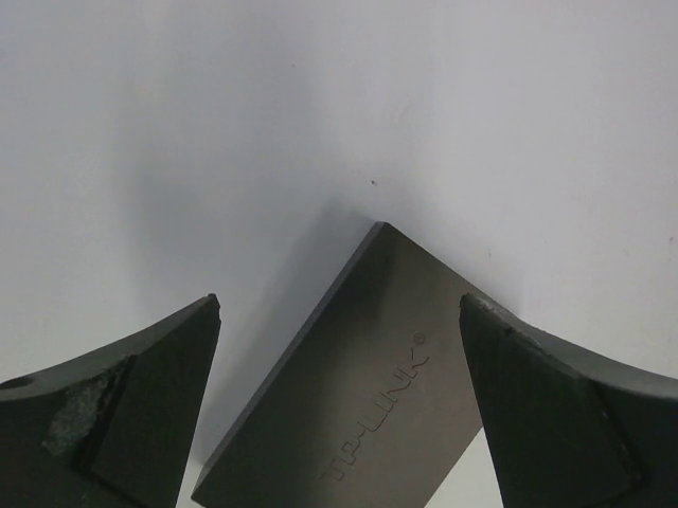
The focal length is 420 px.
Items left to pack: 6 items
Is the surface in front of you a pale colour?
Yes, the surface is pale, a whitish grey.

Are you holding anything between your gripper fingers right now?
No, my fingers are open and nothing is clearly gripped between them.

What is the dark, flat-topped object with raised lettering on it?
It looks like a TP-Link device, probably a small network box.

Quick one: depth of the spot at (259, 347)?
Approximately 21.0cm.

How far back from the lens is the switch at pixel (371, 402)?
Approximately 19.5cm.

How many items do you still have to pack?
6 items

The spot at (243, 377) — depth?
Approximately 21.0cm.

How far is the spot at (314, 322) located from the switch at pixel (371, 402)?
Approximately 4.7cm.

